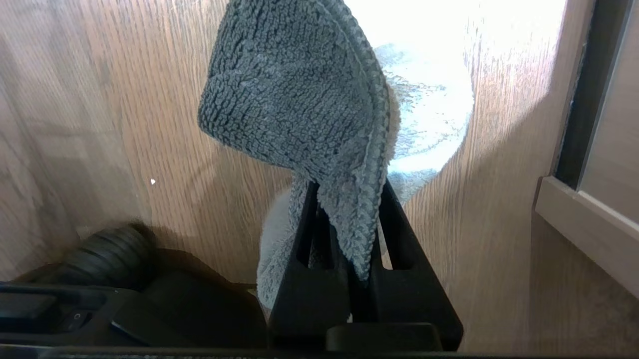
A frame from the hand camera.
Less than 40 inches from the camera: is that where the spot at column 181, row 57 is? (Y/N)
Answer: Y
Less than 10 inches from the camera: is that where the spot at column 191, row 250 is? (Y/N)
Answer: N
Less than 10 inches from the camera: is that where the spot at column 566, row 31 is? (Y/N)
Answer: N
Less than 12 inches from the camera: is that where the spot at column 476, row 176 is? (Y/N)
Answer: N
Less than 9.1 inches from the camera: is that where the spot at column 498, row 208 is? (Y/N)
Answer: N
Less than 10 inches from the camera: is that where the spot at column 443, row 199 is? (Y/N)
Answer: N
What's the z-distance of the spot at column 603, row 35 from the camera, in inches?
Answer: 14.3 inches
